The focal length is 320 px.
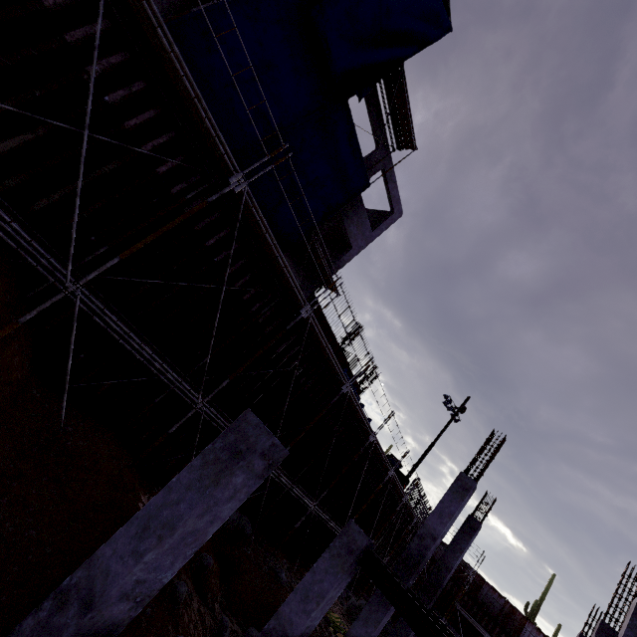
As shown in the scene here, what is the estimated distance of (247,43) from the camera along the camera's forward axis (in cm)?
1055

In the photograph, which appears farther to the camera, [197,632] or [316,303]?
[316,303]

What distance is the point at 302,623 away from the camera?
6551mm

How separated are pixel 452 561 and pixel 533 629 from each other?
2757 cm

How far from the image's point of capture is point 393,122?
680 inches

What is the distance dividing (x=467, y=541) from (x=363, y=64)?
831 inches

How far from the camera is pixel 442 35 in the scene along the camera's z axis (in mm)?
15328

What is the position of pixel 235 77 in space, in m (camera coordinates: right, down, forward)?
(-2.78, -8.08, 10.66)

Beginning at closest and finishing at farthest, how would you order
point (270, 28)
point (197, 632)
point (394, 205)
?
point (197, 632), point (270, 28), point (394, 205)

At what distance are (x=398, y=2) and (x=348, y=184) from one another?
7.30 m

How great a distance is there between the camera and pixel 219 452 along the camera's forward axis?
414 centimetres

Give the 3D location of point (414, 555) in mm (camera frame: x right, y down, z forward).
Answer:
(3221, 7960, 10680)

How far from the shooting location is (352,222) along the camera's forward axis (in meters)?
18.4

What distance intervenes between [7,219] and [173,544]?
17.8 feet

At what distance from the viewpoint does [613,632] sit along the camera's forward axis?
11195 millimetres

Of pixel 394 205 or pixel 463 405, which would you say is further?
pixel 463 405

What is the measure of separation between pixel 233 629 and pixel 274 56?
58.2 ft

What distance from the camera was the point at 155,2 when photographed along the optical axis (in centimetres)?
1120

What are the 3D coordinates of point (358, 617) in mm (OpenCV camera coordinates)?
(1277, 9471, 10086)

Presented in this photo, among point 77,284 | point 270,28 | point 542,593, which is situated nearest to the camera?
point 77,284

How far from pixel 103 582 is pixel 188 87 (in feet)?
24.9

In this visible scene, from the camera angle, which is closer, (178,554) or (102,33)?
(178,554)

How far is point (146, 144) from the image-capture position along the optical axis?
7.12m
